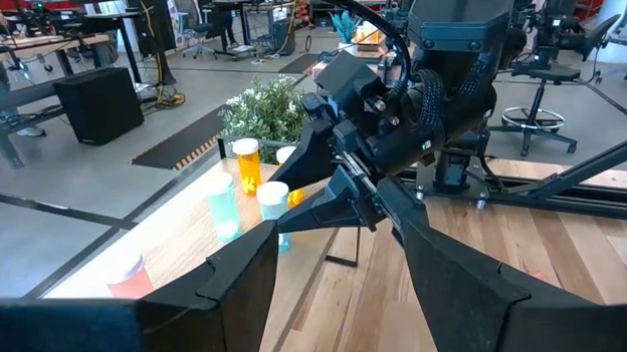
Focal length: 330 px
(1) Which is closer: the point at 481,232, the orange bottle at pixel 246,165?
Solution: The orange bottle at pixel 246,165
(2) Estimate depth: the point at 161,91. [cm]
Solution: 381.7 cm
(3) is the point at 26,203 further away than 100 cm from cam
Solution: Yes
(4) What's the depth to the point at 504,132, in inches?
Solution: 108.0 in
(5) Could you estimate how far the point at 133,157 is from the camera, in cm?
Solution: 274.3 cm
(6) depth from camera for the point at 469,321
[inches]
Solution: 2.8 in
